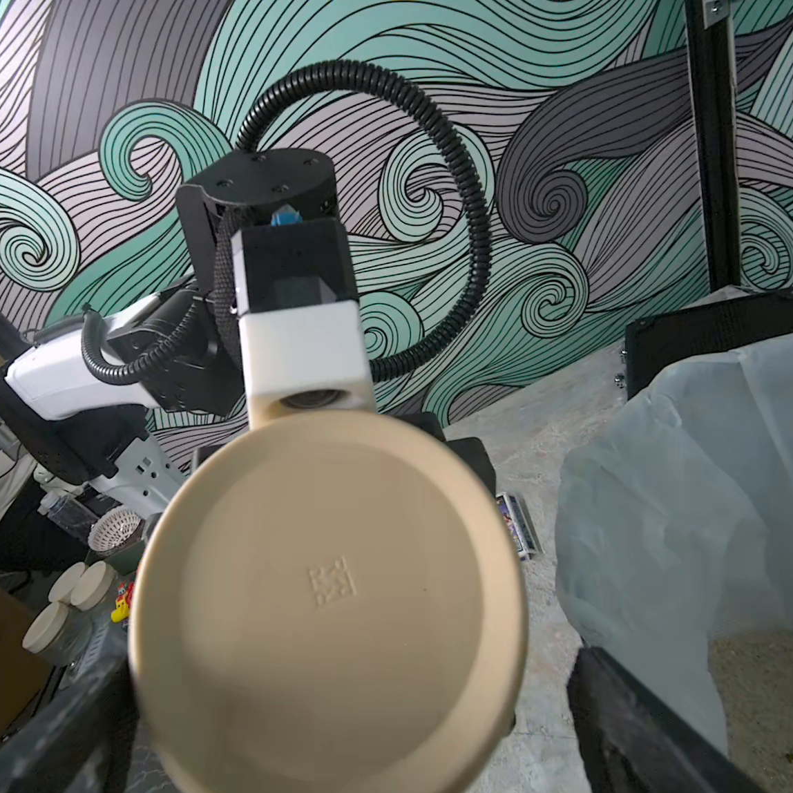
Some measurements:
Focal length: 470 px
### alignment move for the lid at 329,623?
0.004 m to the left and 0.015 m up

